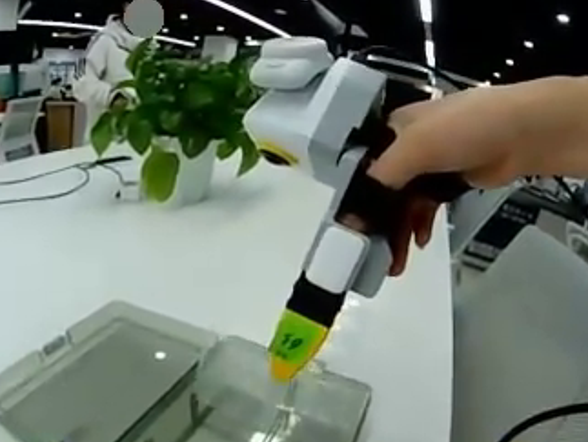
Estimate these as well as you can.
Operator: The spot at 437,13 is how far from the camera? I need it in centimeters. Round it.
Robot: approximately 419 cm
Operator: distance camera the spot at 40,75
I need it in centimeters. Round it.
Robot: approximately 308 cm
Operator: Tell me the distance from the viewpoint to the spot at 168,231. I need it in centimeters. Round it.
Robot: approximately 56 cm
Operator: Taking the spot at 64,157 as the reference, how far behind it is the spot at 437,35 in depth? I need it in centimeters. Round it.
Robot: approximately 368 cm
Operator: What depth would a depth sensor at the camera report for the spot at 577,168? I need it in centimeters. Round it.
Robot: approximately 17 cm
